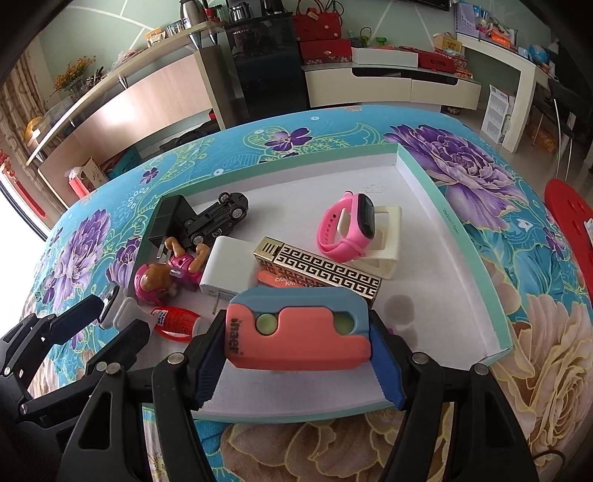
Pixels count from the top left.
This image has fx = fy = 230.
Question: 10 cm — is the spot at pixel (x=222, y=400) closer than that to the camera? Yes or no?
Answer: no

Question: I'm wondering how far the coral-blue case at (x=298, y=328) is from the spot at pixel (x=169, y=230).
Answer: 15.9 cm

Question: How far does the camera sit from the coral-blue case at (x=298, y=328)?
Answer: 10.0 cm

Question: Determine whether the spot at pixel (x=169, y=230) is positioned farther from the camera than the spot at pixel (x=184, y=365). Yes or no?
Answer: yes

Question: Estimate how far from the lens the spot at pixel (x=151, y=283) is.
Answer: 15.5 cm

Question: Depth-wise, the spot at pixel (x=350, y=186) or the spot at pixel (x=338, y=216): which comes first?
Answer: the spot at pixel (x=338, y=216)

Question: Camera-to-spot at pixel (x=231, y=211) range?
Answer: 19.9 cm

